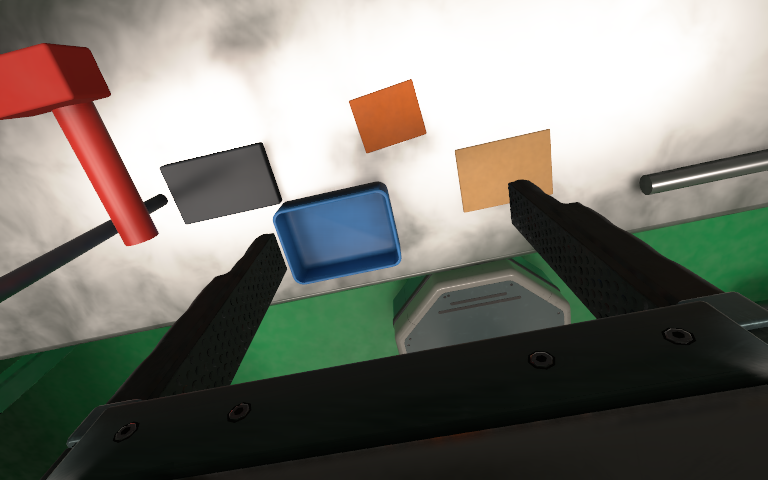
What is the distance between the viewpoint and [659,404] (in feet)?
0.184

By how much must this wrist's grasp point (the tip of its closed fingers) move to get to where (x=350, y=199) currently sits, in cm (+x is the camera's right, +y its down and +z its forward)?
(-3.8, -3.4, 16.6)

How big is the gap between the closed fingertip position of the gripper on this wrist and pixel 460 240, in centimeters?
20.3

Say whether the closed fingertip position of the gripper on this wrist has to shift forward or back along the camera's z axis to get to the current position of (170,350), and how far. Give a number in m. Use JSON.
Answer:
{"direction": "back", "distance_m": 0.089}

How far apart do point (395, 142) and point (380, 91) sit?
1.84 inches

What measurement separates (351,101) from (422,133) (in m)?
0.071

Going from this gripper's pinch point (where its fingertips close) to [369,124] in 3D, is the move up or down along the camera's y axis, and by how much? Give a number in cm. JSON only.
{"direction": "up", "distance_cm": 10.0}

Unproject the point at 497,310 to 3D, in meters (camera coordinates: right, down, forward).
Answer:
(0.343, 0.213, 1.134)

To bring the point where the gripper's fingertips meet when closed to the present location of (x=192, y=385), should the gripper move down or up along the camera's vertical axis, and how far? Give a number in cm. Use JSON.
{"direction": "down", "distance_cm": 5.1}

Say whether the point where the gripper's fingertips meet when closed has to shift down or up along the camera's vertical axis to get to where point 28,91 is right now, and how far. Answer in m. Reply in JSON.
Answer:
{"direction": "up", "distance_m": 0.064}

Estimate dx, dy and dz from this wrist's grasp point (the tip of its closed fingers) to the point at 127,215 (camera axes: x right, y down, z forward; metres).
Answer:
(-0.159, -0.008, 0.018)

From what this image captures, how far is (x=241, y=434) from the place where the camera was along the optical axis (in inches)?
2.69

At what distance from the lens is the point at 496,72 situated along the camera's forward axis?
33.2 cm

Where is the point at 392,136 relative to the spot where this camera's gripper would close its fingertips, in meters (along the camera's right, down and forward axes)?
(0.003, -0.090, 0.142)

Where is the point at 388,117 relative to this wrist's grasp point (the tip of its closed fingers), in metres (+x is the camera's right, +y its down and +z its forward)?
(-0.001, -0.105, 0.136)

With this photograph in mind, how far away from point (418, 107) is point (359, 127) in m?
0.057

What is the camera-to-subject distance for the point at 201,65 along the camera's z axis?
12.92 inches

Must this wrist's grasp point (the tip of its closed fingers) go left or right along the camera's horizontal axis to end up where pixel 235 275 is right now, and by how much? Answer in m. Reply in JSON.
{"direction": "left", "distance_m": 0.069}

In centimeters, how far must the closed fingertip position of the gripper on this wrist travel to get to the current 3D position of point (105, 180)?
16.8

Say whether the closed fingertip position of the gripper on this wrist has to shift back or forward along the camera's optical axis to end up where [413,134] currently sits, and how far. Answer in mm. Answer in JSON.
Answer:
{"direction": "forward", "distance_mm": 142}
